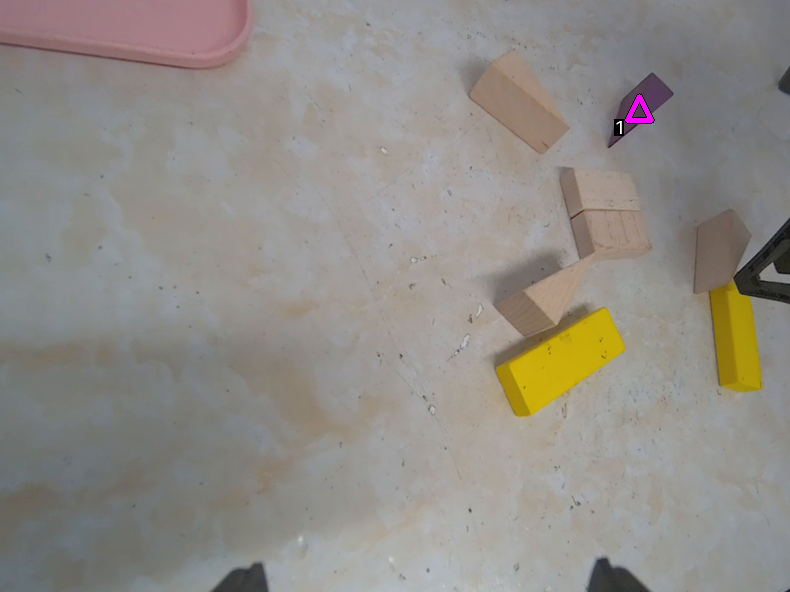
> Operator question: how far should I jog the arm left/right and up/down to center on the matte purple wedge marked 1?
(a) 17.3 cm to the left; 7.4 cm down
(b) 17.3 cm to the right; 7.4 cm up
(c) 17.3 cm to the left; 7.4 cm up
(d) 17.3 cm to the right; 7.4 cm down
(b) 17.3 cm to the right; 7.4 cm up
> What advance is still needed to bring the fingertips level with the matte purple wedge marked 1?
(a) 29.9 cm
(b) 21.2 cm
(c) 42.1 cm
(a) 29.9 cm
